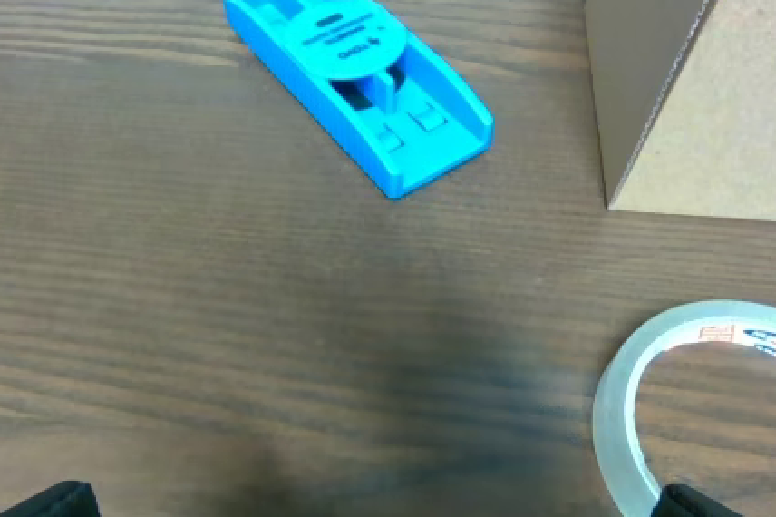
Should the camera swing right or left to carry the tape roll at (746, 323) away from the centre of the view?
Left.
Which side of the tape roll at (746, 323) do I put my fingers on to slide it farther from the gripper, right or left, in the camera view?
Left.
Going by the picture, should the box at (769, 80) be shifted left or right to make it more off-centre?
Right.
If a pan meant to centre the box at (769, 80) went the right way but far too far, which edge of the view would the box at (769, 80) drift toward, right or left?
Left.
